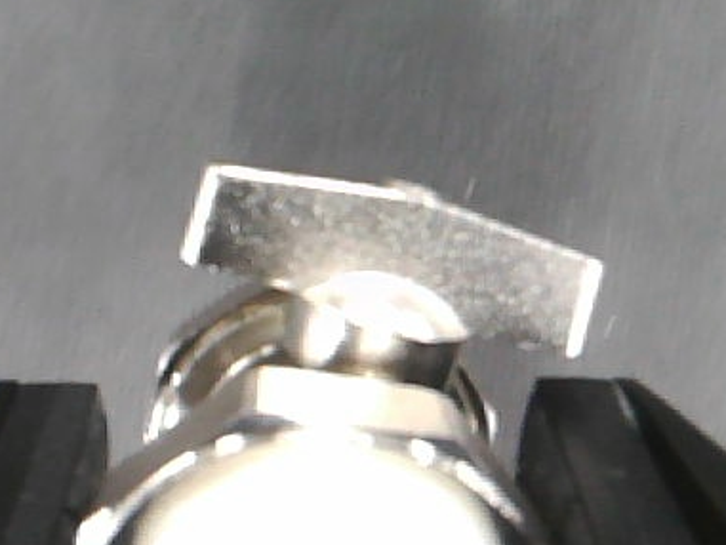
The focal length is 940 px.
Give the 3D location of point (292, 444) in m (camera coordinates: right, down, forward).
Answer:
(-0.007, 0.017, 0.093)

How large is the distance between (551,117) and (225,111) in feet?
0.253

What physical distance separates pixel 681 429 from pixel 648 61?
5.57 inches

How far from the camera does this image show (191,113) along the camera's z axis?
223 millimetres

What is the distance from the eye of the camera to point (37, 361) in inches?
8.92

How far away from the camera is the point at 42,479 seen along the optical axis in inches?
3.55

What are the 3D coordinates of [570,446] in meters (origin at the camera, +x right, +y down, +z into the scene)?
(0.021, 0.018, 0.100)

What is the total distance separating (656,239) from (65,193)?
14.1 cm

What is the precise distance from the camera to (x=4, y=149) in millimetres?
222

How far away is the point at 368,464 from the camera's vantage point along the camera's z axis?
0.092 m

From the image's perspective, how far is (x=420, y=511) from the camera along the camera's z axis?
0.296 ft

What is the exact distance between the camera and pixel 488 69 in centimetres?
22.0

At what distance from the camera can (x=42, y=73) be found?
220 millimetres

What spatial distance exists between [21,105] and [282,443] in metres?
0.158

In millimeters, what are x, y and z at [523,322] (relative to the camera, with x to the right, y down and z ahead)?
(19, 6, 114)

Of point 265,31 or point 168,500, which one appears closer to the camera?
point 168,500

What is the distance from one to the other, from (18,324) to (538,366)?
0.125 metres

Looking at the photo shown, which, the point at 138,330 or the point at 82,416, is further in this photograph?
the point at 138,330

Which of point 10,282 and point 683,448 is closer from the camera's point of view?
point 683,448

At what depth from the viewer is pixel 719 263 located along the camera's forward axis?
227 mm
